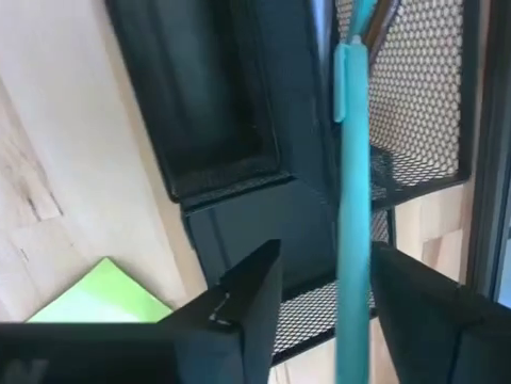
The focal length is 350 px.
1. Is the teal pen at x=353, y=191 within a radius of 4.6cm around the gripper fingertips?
yes
